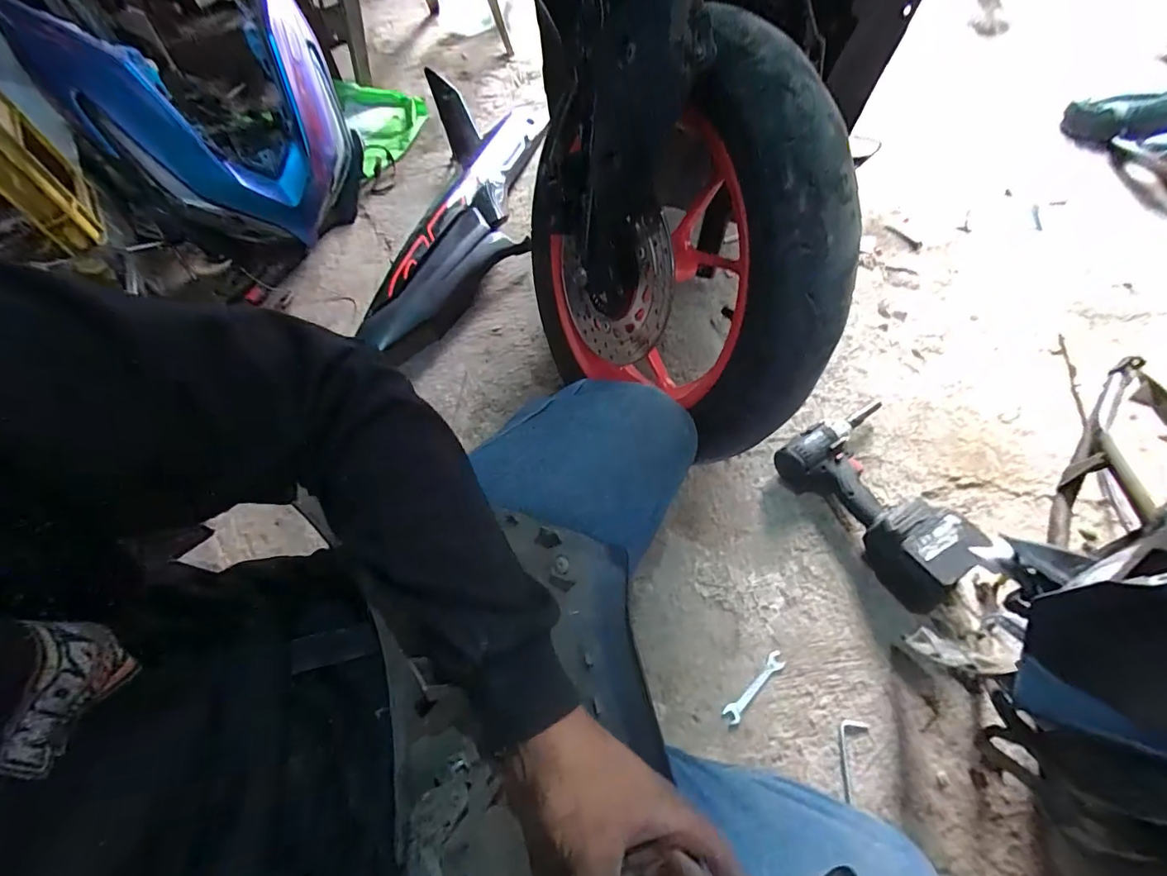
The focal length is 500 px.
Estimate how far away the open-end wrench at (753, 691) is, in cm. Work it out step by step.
Opposite edges: (780, 654), (725, 723)
Physical size parallel to the image plane: about 10.9 cm
Apparent size = sqrt((780 - 725)^2 + (723 - 654)^2) = 88 px
Distance from the camera = focal length * physical size / apparent size = 500 * 10.9 / 88 = 61.9 cm
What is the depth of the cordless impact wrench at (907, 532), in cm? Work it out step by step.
Opposite edges: (807, 429), (947, 604)
Physical size parallel to the image plane: about 31.2 cm
Apparent size = sqrt((947 - 807)^2 + (604 - 429)^2) = 224 px
Distance from the camera = focal length * physical size / apparent size = 500 * 31.2 / 224 = 69.6 cm
